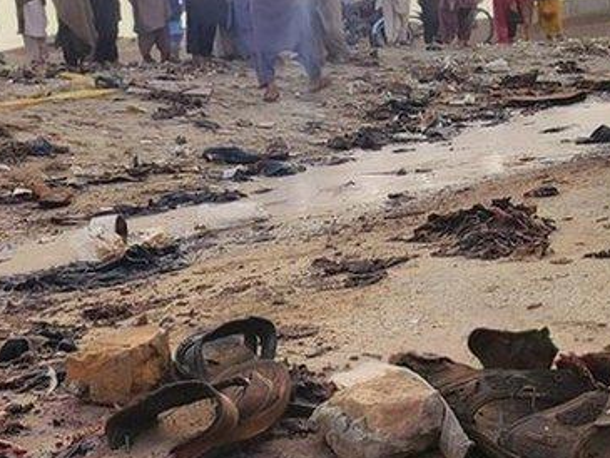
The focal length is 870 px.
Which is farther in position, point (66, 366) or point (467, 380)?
point (66, 366)

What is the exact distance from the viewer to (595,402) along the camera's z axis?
6.13 ft

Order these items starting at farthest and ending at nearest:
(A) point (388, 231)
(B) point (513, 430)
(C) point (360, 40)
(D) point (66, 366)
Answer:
(C) point (360, 40) > (A) point (388, 231) > (D) point (66, 366) > (B) point (513, 430)

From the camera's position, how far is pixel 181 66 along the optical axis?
1236 centimetres

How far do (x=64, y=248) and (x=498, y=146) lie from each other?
3914 millimetres

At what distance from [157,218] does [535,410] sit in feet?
12.5

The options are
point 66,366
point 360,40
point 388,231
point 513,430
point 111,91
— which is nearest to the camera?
point 513,430

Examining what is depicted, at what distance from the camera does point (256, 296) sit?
133 inches

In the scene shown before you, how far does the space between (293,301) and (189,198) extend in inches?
109

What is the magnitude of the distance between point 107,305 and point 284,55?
11.2 metres

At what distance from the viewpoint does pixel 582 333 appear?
8.63 feet

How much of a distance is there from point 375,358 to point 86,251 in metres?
2.18

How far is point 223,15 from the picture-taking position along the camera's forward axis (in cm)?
1326

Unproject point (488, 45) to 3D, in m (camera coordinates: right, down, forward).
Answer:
(3.46, -3.45, 17.43)

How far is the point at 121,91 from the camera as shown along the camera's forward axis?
31.0ft

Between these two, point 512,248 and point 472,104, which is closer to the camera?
point 512,248

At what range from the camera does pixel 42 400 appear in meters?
2.49

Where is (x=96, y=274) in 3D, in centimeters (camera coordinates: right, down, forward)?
(-99, 22, 403)

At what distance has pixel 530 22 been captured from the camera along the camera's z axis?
20.7 meters

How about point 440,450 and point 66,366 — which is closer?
point 440,450

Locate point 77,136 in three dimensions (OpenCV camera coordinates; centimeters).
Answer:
(-201, -81, 756)

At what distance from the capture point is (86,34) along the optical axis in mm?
12182

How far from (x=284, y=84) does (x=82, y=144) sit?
4.28 metres
